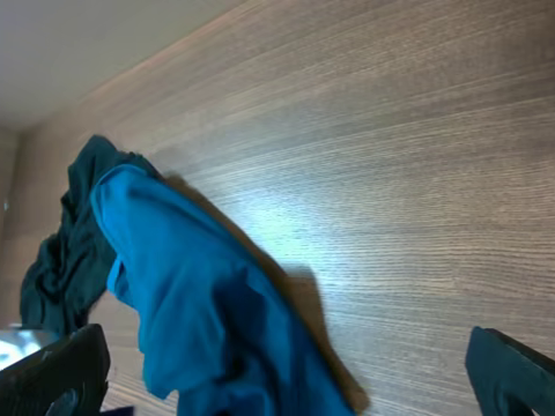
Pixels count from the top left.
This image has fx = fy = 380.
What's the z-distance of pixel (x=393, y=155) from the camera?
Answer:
I'd estimate 33.2 centimeters.
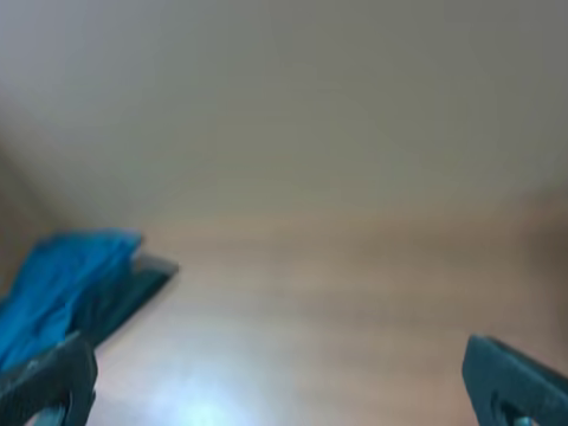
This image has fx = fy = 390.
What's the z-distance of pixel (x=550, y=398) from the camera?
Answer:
I'd estimate 6.6 centimeters.
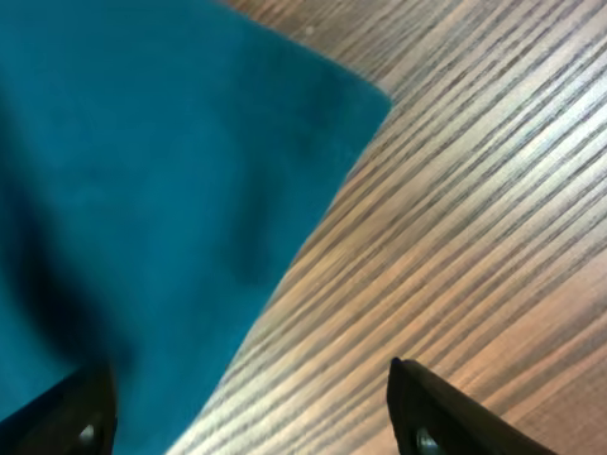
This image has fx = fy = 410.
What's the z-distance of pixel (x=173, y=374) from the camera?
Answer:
I'd estimate 15.2 centimeters.
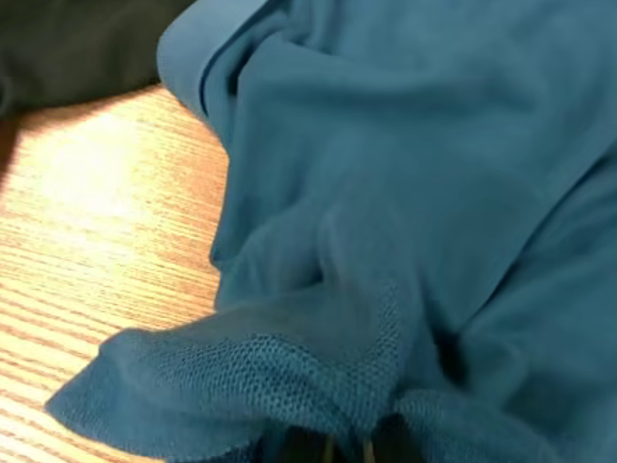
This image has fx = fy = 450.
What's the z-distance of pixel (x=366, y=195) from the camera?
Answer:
I'd estimate 20.9 centimeters.
